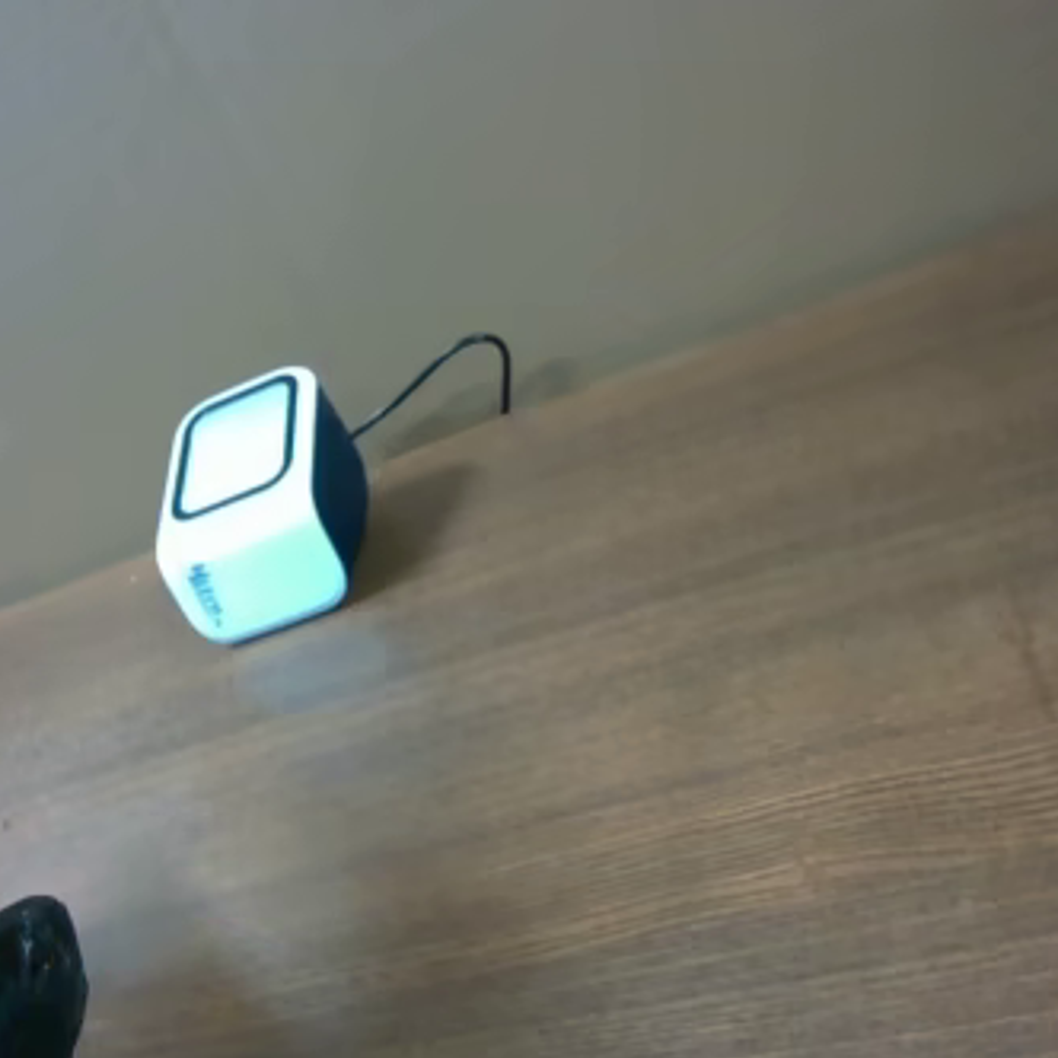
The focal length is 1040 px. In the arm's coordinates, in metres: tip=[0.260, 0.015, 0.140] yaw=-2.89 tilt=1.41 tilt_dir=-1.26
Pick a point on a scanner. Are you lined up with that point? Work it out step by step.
Scanner: pixel (256, 508)
Going straight down, the gripper lands: below the image
Offset right in the image ≈ -0.209 m
Offset up in the image ≈ 0.369 m
Image right, in the arm's axes = (cos(yaw), sin(yaw)) = (cos(-2.89), sin(-2.89)) = (-0.969, -0.249)
Image up, in the arm's axes = (-sin(yaw), cos(yaw)) = (0.249, -0.969)
Move = offset right × image right + offset up × image up = -0.209 × (-0.969, -0.249) + 0.369 × (0.249, -0.969) = (0.294, -0.306) m
New position = tip + move = (0.260, 0.015) + (0.294, -0.306) = (0.554, -0.291) m
Length of the move = √(0.294² + (-0.306)²) = 0.424 m
Lined up (within 0.02 m)? 0.424 ≥ 0.02, so no
